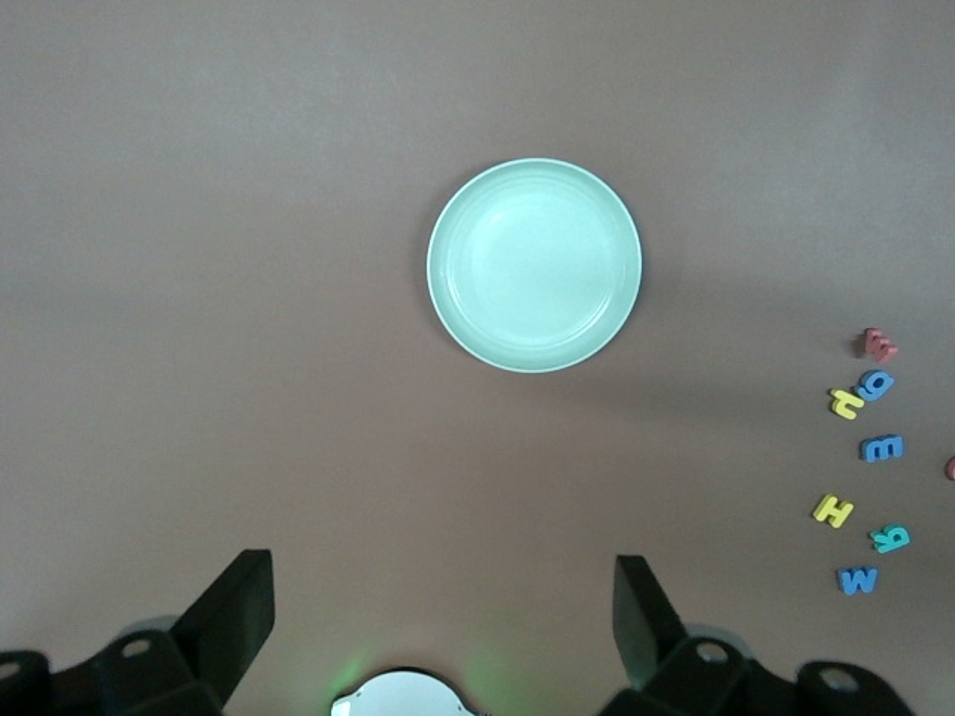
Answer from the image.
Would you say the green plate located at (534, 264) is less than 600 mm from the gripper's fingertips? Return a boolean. True
